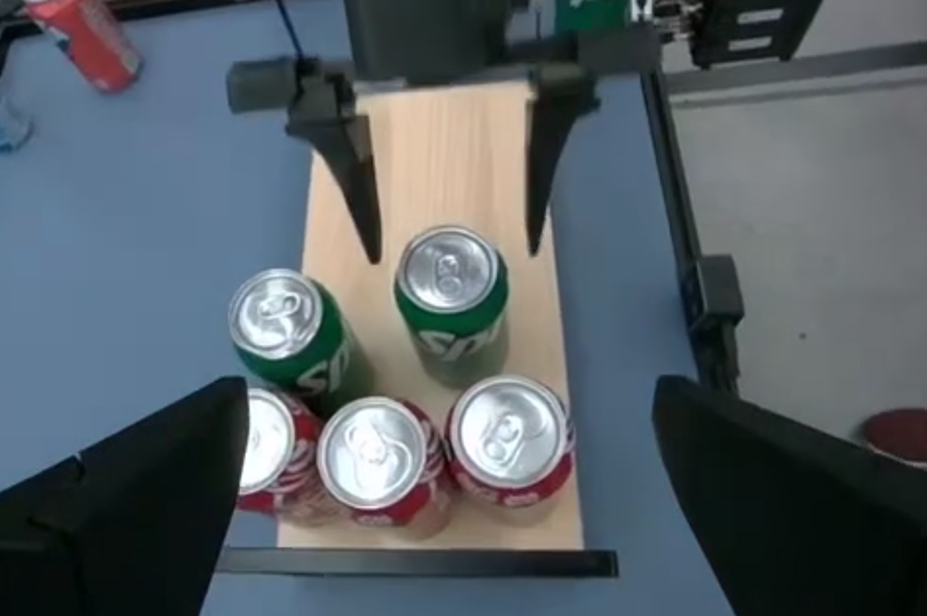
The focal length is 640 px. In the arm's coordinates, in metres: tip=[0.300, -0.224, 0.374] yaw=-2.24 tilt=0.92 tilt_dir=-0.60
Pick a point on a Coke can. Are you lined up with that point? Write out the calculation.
Coke can: pixel (380, 448)
Spot straight below the gripper: (463, 575)
Error right in the image ≈ -0.037 m
Error up in the image ≈ 0.060 m
Image right, in the arm's axes = (cos(yaw), sin(yaw)) = (cos(-2.24), sin(-2.24)) = (-0.620, -0.784)
Image up, in the arm's axes = (-sin(yaw), cos(yaw)) = (0.784, -0.620)
Move = error right × image right + error up × image up = -0.037 × (-0.620, -0.784) + 0.060 × (0.784, -0.620) = (0.070, -0.008) m
Goal = tip + move = (0.300, -0.224) + (0.070, -0.008) = (0.370, -0.232) m
Distance to move = √(0.070² + (-0.008)²) = 0.070 m
Lined up (within 0.02 m)? 0.070 ≥ 0.02, so no
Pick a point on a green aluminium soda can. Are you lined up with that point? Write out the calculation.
Green aluminium soda can: pixel (450, 271)
Spot straight below the gripper: (463, 575)
Error right in the image ≈ 0.003 m
Error up in the image ≈ 0.150 m
Image right, in the arm's axes = (cos(yaw), sin(yaw)) = (cos(-2.24), sin(-2.24)) = (-0.620, -0.784)
Image up, in the arm's axes = (-sin(yaw), cos(yaw)) = (0.784, -0.620)
Move = error right × image right + error up × image up = 0.003 × (-0.620, -0.784) + 0.150 × (0.784, -0.620) = (0.116, -0.095) m
Goal = tip + move = (0.300, -0.224) + (0.116, -0.095) = (0.416, -0.319) m
Distance to move = √(0.116² + (-0.095)²) = 0.150 m
Lined up (within 0.02 m)? 0.150 ≥ 0.02, so no
